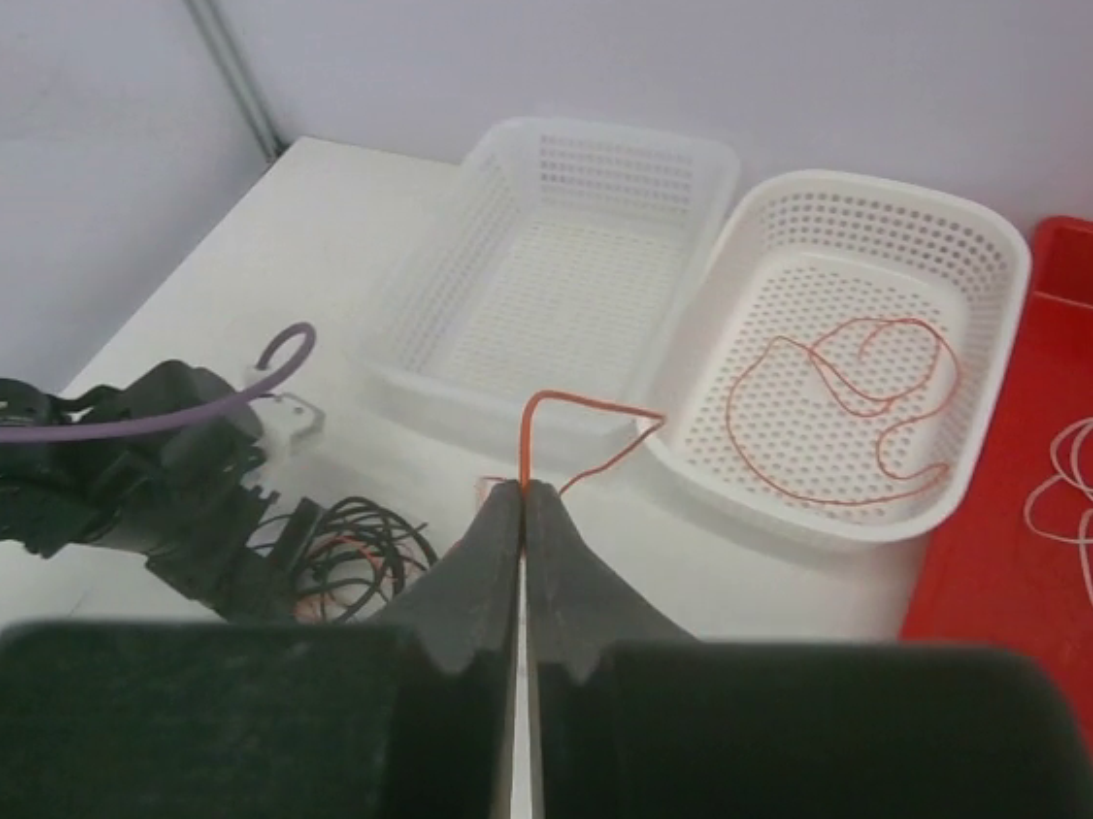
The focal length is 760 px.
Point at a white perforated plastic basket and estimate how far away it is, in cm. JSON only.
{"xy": [822, 251], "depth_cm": 74.0}
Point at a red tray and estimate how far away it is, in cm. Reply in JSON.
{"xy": [1002, 587], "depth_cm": 54.3}
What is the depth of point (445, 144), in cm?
90.9
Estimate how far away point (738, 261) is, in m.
0.704
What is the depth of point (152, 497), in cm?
42.8
